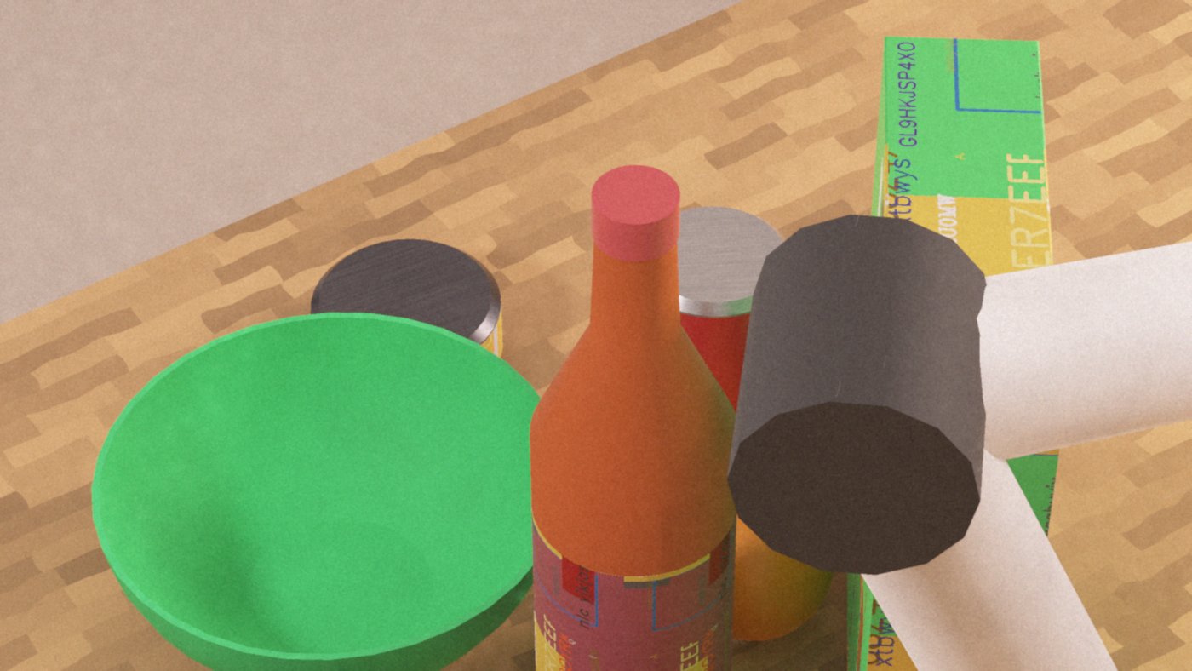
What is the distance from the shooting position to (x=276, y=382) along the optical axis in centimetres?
138.4

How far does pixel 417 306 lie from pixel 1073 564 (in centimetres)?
30.9

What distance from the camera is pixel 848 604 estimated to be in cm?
133.7

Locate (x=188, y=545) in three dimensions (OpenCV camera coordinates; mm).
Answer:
(-171, 88, 1355)

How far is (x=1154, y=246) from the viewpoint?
1.51 m

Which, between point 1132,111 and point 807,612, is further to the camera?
point 1132,111

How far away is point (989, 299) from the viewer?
81.3cm

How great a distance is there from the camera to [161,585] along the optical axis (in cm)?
132.8

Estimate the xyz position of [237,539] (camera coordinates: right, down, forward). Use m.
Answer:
(-0.152, 0.087, 1.370)

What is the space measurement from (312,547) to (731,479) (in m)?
0.61

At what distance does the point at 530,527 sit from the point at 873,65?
0.38 meters

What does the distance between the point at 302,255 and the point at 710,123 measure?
8.43 inches

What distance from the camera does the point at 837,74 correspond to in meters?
1.60

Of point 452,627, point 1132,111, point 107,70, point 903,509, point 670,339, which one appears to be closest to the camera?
point 903,509

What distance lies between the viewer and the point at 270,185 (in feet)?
8.62

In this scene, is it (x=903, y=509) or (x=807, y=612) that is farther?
(x=807, y=612)

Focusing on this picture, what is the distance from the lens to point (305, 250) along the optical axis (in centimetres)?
151.0
